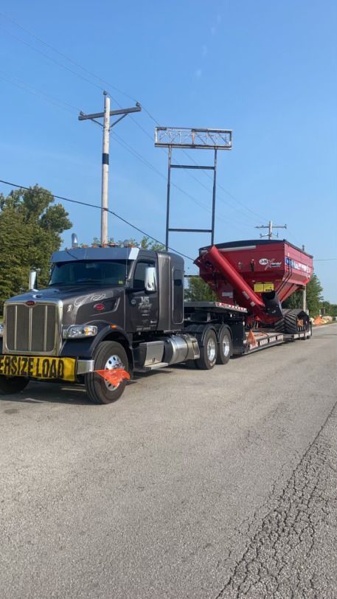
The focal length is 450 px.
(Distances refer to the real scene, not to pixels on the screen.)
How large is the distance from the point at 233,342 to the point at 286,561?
34.4 feet

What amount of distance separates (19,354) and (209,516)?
4621 mm

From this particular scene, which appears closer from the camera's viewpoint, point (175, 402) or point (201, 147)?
point (175, 402)

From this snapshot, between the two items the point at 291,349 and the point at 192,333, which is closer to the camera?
the point at 192,333

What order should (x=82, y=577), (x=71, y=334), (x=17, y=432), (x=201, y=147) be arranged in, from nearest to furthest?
(x=82, y=577) → (x=17, y=432) → (x=71, y=334) → (x=201, y=147)

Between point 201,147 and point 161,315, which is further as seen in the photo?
point 201,147

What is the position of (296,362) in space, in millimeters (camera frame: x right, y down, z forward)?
(3588, 1763, 12695)

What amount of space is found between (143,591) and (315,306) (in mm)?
57326

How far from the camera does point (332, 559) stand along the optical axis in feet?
9.54

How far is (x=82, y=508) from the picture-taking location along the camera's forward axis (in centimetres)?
360

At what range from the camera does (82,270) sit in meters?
8.60

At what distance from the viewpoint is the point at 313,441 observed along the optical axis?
5.37 m

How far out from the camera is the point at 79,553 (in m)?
2.94

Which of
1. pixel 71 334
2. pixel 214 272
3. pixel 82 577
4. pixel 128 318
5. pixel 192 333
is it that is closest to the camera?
pixel 82 577

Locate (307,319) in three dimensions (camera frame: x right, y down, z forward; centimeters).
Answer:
(653, 92, 2127)

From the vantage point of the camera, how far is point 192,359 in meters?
10.6

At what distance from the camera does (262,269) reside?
15156mm

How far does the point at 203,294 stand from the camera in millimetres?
29297

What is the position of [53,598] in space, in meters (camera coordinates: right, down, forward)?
(-0.63, 1.64, 2.49)

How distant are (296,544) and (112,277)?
237 inches

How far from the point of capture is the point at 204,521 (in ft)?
11.1

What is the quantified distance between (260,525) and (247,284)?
41.3 feet

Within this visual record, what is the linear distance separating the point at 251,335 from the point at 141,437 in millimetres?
9359
